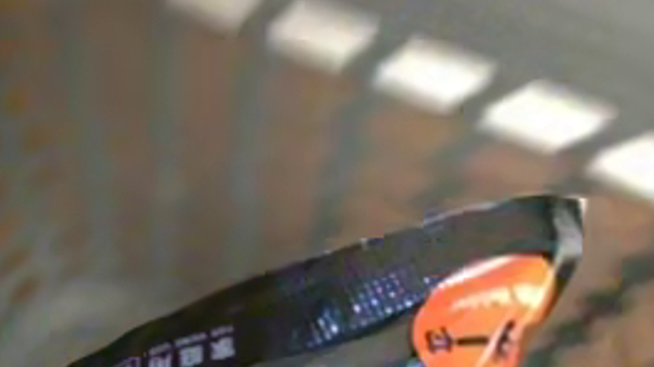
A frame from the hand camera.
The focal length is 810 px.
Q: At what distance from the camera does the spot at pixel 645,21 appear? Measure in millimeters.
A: 206 millimeters.
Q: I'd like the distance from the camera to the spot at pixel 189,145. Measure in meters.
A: 0.306 meters.
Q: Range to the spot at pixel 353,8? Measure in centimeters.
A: 23.0 centimeters.
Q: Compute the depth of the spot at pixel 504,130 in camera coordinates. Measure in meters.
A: 0.242 meters.
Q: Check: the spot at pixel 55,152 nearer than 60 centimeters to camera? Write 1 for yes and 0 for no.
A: 1
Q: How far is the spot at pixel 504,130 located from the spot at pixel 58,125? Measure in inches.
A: 6.8 inches.
